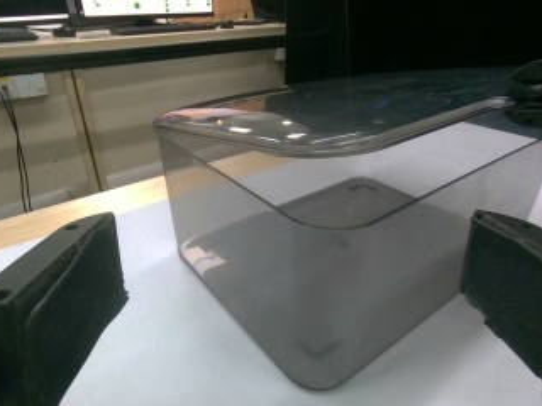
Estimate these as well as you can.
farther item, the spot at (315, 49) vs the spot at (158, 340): the spot at (315, 49)
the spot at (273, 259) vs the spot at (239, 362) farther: the spot at (239, 362)
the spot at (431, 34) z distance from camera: 47.5 in
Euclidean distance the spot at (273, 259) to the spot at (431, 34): 51.0 in
